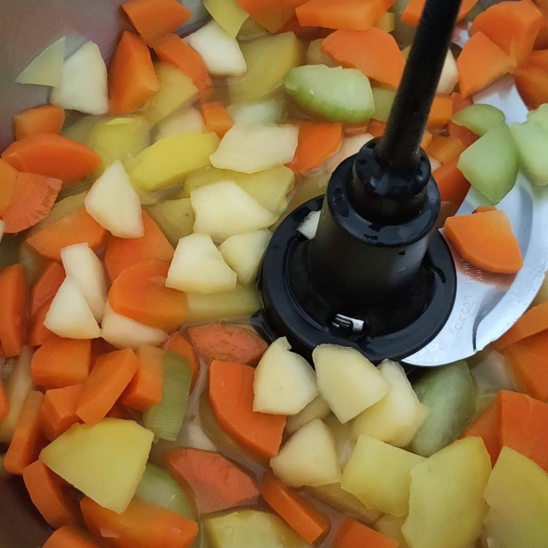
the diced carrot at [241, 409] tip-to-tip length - 0.030 m
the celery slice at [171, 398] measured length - 0.023 m
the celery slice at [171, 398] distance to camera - 0.263 m
